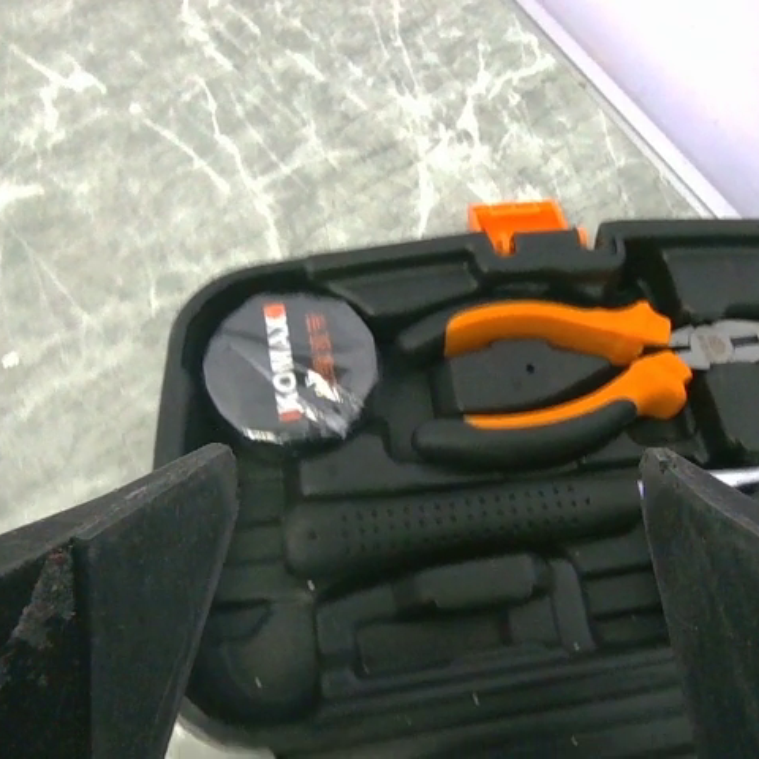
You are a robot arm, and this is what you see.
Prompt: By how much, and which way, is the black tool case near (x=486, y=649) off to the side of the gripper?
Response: 0.012 meters right.

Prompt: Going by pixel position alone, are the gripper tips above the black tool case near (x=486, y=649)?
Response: Yes.

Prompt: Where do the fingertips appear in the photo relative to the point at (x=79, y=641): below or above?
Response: Above.

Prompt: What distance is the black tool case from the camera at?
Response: 0.183 meters.

